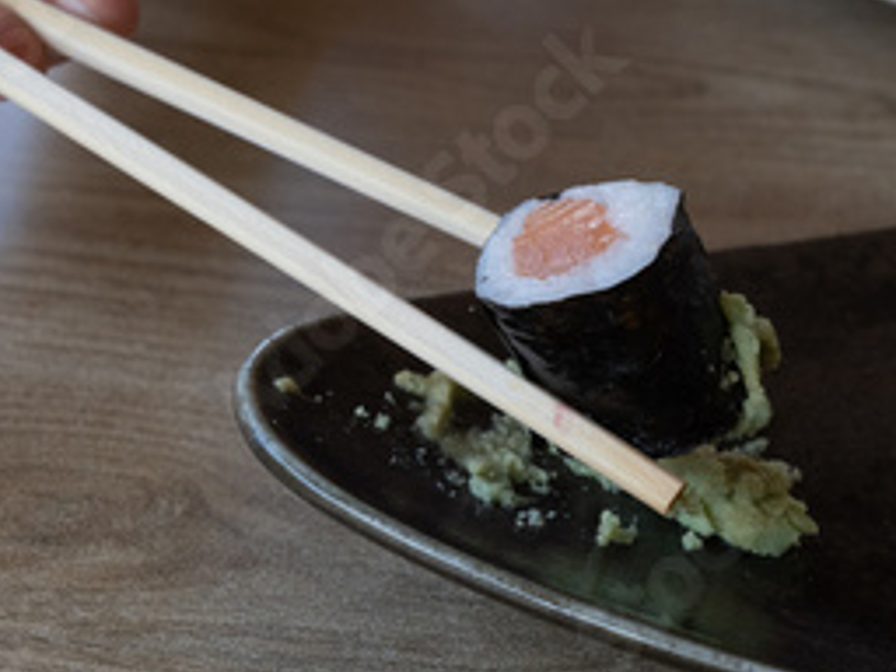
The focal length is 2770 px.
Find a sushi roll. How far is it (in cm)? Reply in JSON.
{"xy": [617, 313], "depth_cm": 34.5}
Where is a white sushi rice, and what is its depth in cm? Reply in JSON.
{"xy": [589, 274], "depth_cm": 34.8}
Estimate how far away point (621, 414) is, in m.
0.352
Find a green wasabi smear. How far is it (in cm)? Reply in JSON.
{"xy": [705, 470], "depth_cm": 36.0}
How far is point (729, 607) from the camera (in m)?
0.347
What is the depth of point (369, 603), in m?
0.370
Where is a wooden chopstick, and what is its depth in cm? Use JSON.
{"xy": [166, 82], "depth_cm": 39.5}
